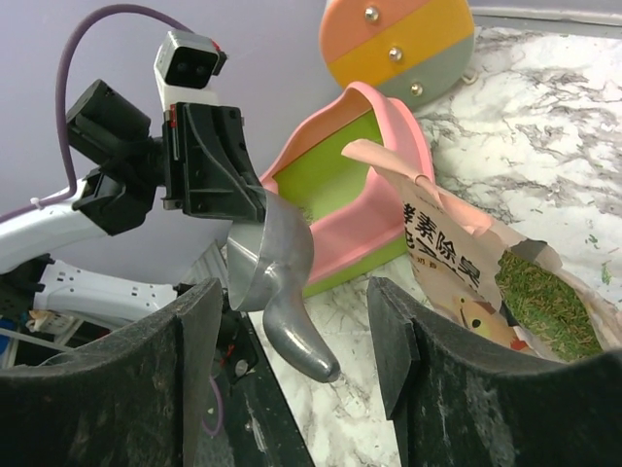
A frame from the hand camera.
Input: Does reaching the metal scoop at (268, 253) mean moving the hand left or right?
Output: left
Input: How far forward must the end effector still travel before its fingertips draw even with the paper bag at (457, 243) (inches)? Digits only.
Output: 3.7
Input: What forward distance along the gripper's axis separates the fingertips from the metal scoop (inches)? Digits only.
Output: 2.0
